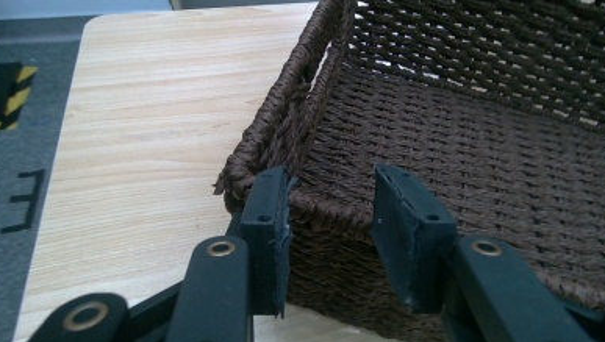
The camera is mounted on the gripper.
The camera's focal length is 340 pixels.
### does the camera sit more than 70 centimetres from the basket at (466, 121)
no

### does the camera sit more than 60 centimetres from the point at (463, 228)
no

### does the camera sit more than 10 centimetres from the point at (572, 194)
yes

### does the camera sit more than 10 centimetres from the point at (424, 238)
no

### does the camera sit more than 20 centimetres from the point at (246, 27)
yes

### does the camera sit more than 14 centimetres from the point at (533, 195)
yes

